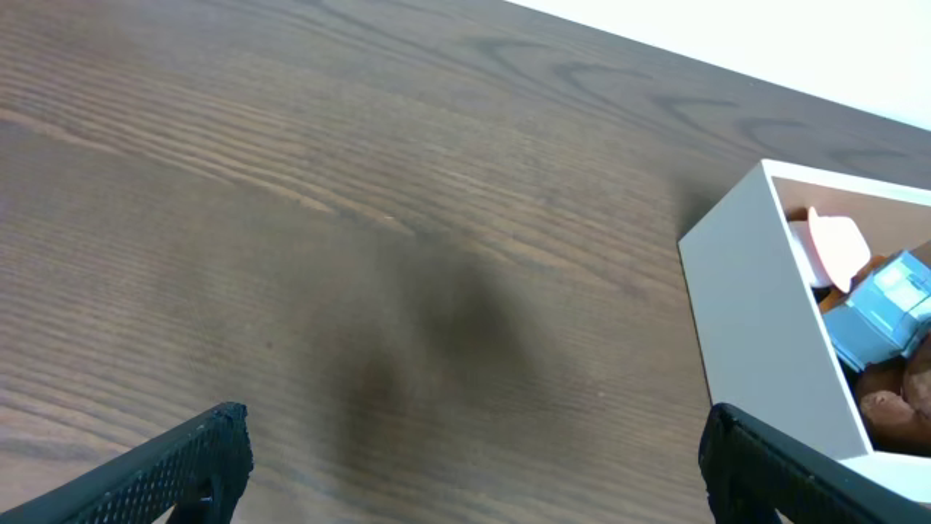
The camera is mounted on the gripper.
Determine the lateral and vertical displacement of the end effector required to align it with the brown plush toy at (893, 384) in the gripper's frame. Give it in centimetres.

It's 27.2 cm to the right and 12.9 cm down.

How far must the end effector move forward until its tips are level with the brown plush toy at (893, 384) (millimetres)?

About 164 mm, forward only.

